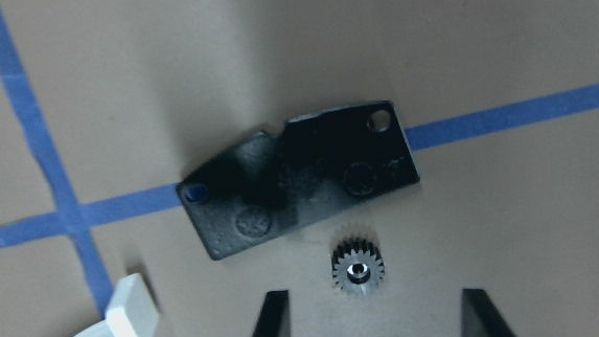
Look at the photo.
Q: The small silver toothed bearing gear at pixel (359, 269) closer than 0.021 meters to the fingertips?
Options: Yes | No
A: No
